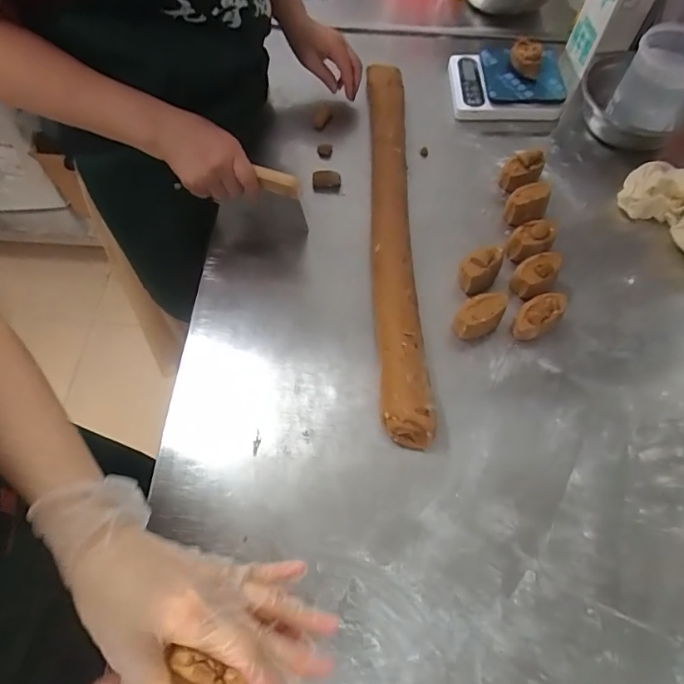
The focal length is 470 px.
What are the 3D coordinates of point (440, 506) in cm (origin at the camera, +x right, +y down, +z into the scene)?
(10.6, 17.8, 49.4)

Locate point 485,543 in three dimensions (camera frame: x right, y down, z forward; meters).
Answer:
(0.150, 0.210, 0.477)

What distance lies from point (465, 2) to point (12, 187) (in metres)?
1.367

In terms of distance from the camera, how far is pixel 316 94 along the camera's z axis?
2.610ft

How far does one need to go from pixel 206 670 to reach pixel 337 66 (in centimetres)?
77.0

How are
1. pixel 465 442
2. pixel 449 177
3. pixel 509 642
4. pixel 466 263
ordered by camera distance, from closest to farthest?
pixel 509 642 < pixel 465 442 < pixel 466 263 < pixel 449 177

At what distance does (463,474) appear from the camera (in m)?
0.510

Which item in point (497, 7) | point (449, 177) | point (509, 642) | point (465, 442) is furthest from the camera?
point (497, 7)

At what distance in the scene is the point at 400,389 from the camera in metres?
0.503

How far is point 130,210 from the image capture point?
72.6 cm

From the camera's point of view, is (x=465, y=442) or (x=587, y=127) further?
(x=587, y=127)

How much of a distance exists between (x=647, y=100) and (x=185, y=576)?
0.822 meters

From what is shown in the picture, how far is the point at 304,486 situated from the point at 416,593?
0.156 meters

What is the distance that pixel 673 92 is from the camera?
2.124 feet

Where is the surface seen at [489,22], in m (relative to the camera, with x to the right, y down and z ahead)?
(0.278, -0.596, 0.895)

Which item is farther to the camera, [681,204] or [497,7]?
[497,7]

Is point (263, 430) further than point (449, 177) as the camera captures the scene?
No

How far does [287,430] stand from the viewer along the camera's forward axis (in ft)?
1.738

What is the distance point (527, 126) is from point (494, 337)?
0.406 m

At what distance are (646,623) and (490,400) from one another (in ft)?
0.851

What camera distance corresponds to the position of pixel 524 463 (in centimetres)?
51.3

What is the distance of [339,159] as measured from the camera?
72.1cm

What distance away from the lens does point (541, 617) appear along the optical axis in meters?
0.444
